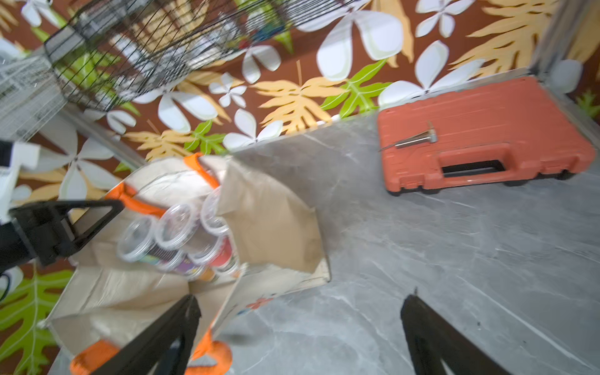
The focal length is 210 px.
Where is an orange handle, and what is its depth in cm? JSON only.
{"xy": [192, 160], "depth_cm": 28.0}
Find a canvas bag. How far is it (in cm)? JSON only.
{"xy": [115, 296], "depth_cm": 30.8}
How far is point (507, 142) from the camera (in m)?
0.33
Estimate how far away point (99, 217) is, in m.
0.32
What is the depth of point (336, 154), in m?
0.53
